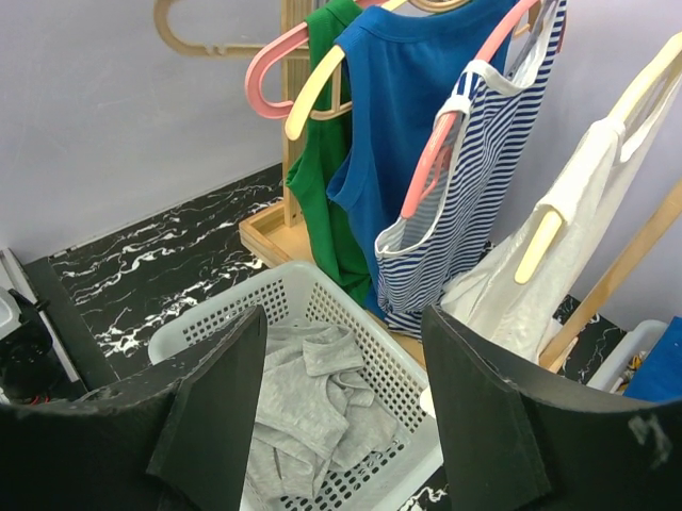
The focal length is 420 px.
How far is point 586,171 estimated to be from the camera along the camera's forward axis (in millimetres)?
256

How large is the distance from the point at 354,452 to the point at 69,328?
1.593ft

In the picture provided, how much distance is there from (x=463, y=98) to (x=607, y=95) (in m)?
0.413

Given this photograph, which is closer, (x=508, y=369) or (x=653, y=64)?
(x=508, y=369)

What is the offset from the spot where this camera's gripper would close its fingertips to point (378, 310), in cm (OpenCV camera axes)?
(5.7, 6.4, 54.2)

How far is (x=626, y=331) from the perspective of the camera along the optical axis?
0.736 m

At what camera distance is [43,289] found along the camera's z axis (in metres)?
0.703

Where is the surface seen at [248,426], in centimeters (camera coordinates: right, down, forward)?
(-2.9, 5.0, 12.5)

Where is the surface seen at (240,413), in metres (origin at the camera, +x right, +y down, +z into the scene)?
(-0.029, 0.042, 0.114)

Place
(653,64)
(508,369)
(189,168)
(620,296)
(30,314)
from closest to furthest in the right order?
(508,369) < (653,64) < (30,314) < (620,296) < (189,168)

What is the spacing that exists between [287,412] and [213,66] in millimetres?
668

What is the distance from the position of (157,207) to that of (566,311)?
0.826m

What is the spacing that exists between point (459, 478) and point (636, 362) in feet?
2.113

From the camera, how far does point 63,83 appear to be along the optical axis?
0.660 metres

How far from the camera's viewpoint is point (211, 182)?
921mm

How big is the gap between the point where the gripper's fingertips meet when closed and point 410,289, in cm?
35.0

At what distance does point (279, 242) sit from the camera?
81.3 centimetres

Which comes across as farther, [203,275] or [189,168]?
[189,168]

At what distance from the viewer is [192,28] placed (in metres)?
0.741

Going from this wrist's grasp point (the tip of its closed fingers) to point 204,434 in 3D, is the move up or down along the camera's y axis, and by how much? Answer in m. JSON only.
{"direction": "down", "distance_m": 0.017}

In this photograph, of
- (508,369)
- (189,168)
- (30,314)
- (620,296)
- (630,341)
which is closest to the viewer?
(508,369)

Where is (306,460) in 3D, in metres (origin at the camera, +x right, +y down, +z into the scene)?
(-0.047, 0.241, 0.500)

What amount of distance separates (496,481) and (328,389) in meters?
0.500

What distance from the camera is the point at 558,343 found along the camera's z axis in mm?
515

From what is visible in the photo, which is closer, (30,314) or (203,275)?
(30,314)

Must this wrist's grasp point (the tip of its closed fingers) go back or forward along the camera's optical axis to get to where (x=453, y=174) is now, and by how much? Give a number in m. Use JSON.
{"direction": "forward", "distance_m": 0.225}

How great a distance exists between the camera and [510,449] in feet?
0.228
